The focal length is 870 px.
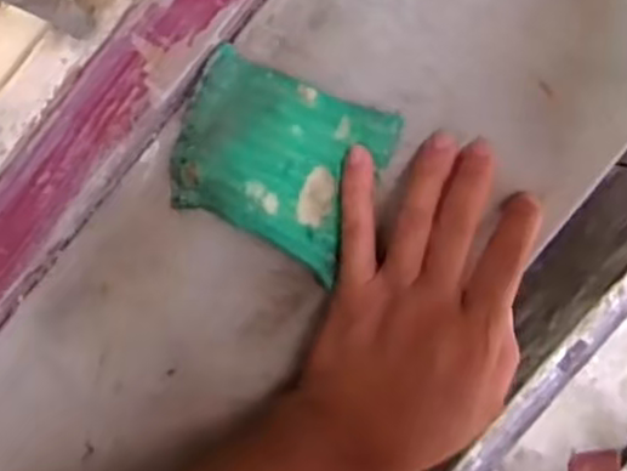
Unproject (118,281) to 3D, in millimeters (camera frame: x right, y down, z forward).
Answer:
(-99, 23, 439)

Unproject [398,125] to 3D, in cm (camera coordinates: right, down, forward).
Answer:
(4.2, -5.4, 42.4)

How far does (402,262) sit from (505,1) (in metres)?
0.137

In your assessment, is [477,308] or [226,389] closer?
[477,308]

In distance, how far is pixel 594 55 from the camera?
16.33 inches

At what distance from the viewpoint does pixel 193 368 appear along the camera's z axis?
0.437 meters

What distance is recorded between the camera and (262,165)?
1.330 feet

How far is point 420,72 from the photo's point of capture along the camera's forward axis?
423mm

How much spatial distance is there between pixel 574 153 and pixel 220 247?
18.0 cm

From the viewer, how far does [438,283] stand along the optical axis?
1.302ft

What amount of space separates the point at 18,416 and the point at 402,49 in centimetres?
27.1

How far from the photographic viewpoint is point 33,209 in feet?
1.368

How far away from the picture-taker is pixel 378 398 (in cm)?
39.5

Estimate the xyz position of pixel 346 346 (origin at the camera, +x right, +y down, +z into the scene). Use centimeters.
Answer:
(1.5, 5.1, 40.8)

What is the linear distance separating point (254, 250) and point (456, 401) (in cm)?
12.1

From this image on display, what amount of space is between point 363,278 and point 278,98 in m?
0.094

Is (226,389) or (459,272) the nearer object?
(459,272)

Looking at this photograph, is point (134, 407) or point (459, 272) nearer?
point (459, 272)

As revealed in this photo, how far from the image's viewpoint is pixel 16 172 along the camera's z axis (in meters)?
0.418

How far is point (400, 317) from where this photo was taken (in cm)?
40.0

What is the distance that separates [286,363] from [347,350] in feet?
0.132
